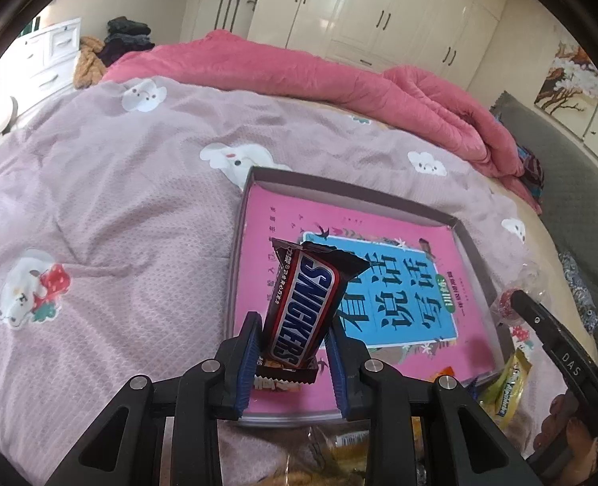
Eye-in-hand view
Operator: what is distance of the point at (191,150) to the camera
Give it in m. Reply in plain English.
Robot: Maybe 0.268m.
Operator: Which object lies further away from the lens, the point at (356,377) or the point at (131,366)? Reply in plain English.
Robot: The point at (131,366), by depth.
Operator: How far is the point at (191,150) to the point at (400,203) in m? Reply in plain English.
Robot: The distance is about 0.269m.
